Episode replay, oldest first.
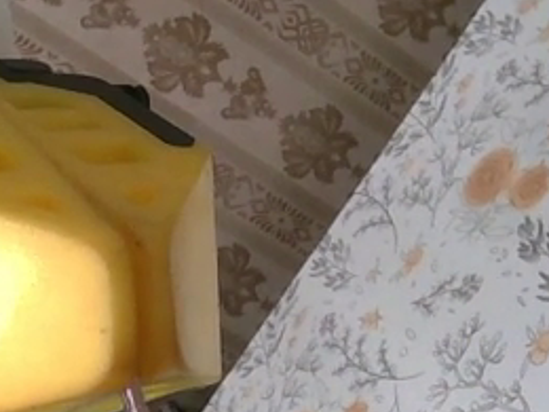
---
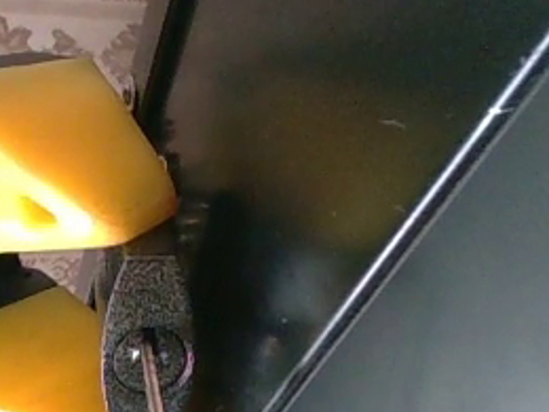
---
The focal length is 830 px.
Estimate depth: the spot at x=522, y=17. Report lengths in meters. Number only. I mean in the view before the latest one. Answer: 0.582
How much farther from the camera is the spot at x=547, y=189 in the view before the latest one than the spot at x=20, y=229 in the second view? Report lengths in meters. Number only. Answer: 0.348
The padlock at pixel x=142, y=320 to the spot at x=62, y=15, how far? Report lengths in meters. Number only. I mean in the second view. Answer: 0.728
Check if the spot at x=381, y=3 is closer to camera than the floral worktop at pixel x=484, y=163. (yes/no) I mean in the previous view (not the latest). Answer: No
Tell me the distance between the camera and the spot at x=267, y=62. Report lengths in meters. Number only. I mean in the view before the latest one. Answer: 0.689
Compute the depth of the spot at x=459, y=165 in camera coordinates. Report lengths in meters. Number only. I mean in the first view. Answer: 0.546
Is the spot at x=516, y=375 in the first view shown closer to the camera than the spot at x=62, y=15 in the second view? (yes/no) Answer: Yes
